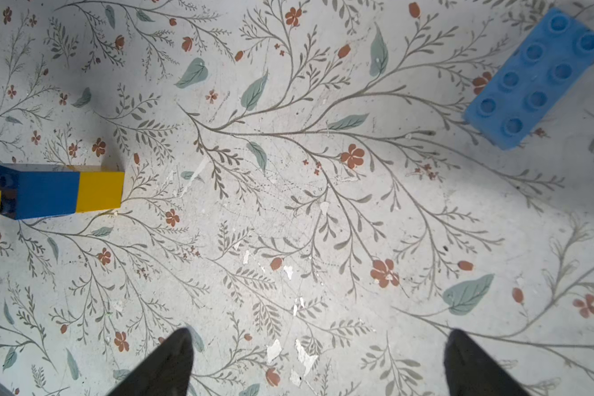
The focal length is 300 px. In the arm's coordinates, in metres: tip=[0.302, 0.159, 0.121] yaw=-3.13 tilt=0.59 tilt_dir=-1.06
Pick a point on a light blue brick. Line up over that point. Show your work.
Light blue brick: pixel (533, 78)
Going straight down, the gripper lands at: (373, 262)
Gap right in the picture: about 0.088 m
Gap up in the picture: about 0.101 m
Picture right, in the arm's axes = (cos(yaw), sin(yaw)) = (cos(-3.13), sin(-3.13)) = (-1.000, -0.012)
Picture up, in the arm's axes = (-sin(yaw), cos(yaw)) = (0.012, -1.000)
Move = gap right * picture right + gap up * picture up = 0.088 * (-1.000, -0.012) + 0.101 * (0.012, -1.000) = (-0.087, -0.102) m
Target = tip + move = (0.302, 0.159) + (-0.087, -0.102) = (0.215, 0.057) m
Distance to move = sqrt((-0.087)^2 + (-0.102)^2) = 0.134 m
Lined up before the move (within 0.02 m)? 0.134 >= 0.02, so no
